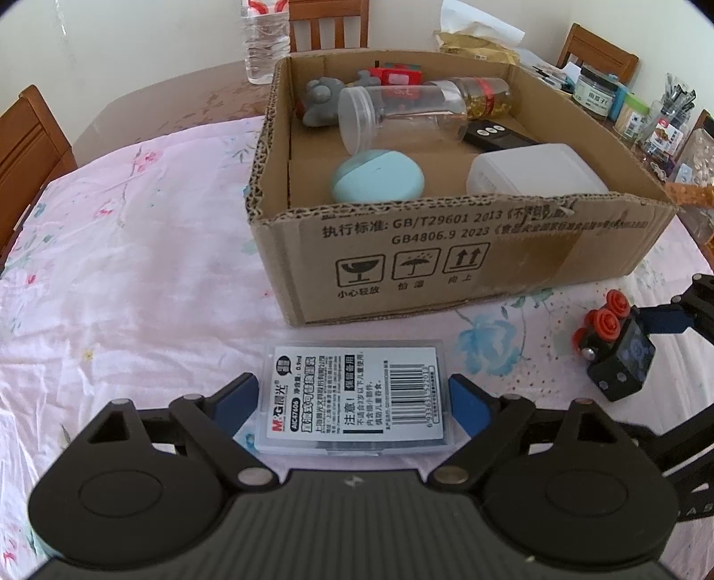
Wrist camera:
**Picture-wise, does getting the white printed label at (330,393) to the cardboard box at (447,248) require moving it down or up?
[a] up
[b] down**
[a] up

**Destination is the grey toy at (318,103). Moving the white printed label at (330,393) there: closer to the camera or farther from the camera?
[a] farther
[b] closer**
[a] farther

**Along the camera's axes, how far is it from the cardboard box at (447,248) to the white container at (551,170) in each of left/right, up/down and forward/back?
[a] left by 3.2 in, up by 2.3 in and forward by 1.3 in
[b] right by 3.2 in, down by 2.3 in and forward by 1.3 in
[c] left by 3.2 in, down by 2.3 in and forward by 1.3 in
[d] right by 3.2 in, up by 2.3 in and forward by 1.3 in**
[d] right by 3.2 in, up by 2.3 in and forward by 1.3 in

**Keeping the cardboard box at (447,248) where it is, which way must the white printed label at (330,393) be moved to reach it, right or left?
[a] left
[b] right**
[b] right

**Compared with the grey toy at (318,103), is the cardboard box at (447,248) further right or left in the photo?
[a] left
[b] right**
[b] right

**Starting from the white printed label at (330,393), which way in the image do you go to reach the grey toy at (318,103): up or down?
[a] up
[b] down**
[a] up

